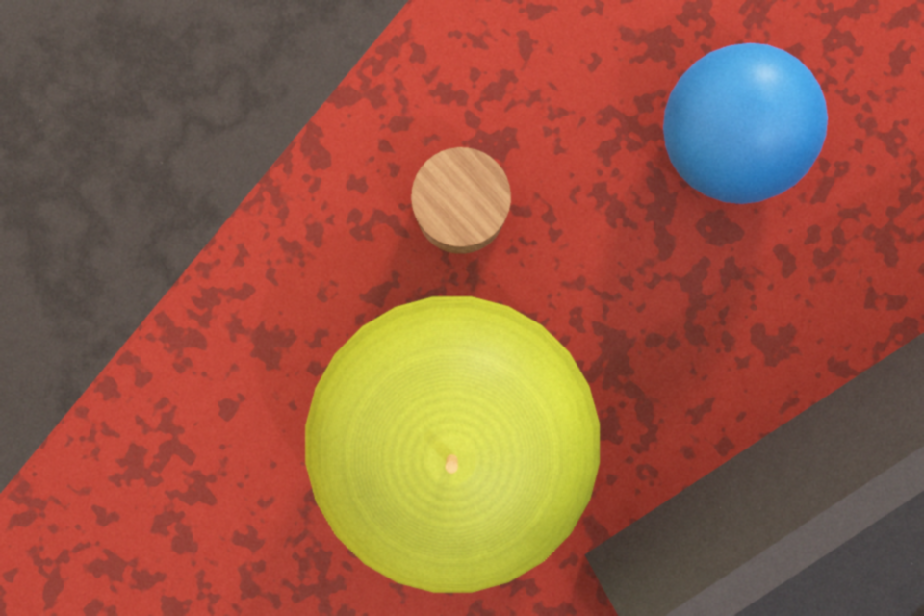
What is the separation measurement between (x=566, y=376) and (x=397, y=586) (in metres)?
0.093

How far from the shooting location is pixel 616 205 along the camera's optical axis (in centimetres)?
28.1

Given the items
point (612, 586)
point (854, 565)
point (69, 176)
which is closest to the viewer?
point (612, 586)

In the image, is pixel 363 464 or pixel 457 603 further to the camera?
pixel 457 603

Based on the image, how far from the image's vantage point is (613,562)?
10.10 inches

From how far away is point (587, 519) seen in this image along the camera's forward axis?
0.915 feet

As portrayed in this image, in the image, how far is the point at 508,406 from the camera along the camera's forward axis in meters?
0.214

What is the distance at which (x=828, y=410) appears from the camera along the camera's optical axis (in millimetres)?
267

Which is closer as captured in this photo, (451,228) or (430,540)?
(430,540)

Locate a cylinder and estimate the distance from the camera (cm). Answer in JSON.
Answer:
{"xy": [461, 199], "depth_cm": 25.5}

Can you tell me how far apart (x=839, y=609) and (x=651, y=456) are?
69 millimetres

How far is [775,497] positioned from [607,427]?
2.39 inches

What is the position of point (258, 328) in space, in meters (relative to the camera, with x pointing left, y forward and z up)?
(0.060, 0.280, -0.006)

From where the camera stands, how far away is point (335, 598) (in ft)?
0.913

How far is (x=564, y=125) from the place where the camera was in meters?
0.281

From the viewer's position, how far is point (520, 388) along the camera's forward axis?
0.710 feet

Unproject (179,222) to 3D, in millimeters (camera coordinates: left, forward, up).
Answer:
(292, 985, 88)

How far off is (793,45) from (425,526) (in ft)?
0.588
